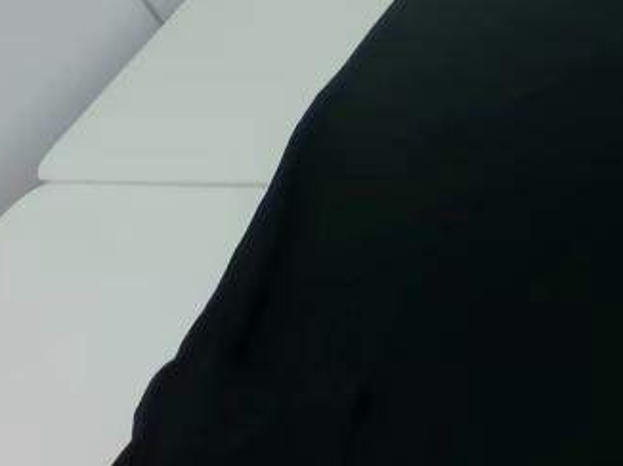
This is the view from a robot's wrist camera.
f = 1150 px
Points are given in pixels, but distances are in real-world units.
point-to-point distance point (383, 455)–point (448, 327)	59 mm
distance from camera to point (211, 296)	554 mm
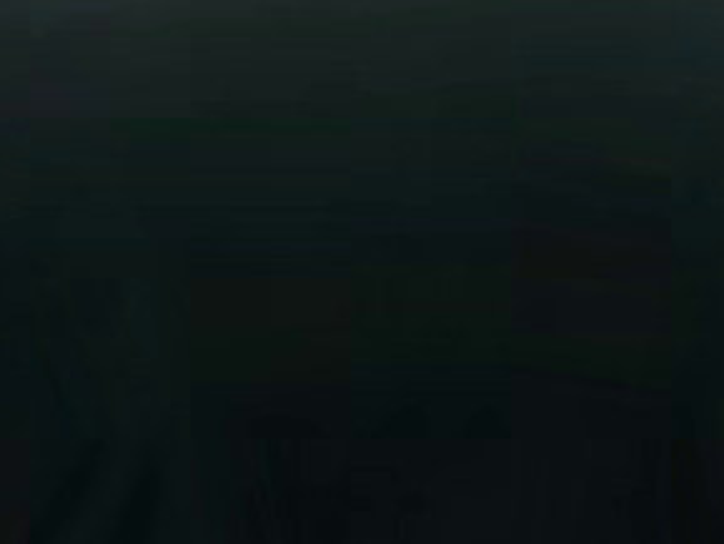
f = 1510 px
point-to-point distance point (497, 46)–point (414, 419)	98 mm
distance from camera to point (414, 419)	294 mm
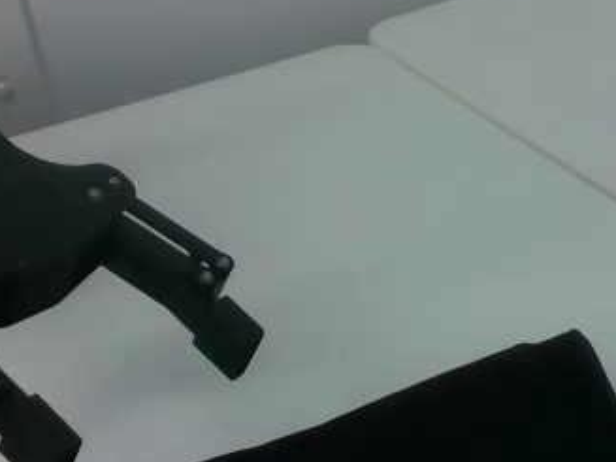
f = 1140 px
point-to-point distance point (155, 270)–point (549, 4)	532 mm
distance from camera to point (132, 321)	552 mm
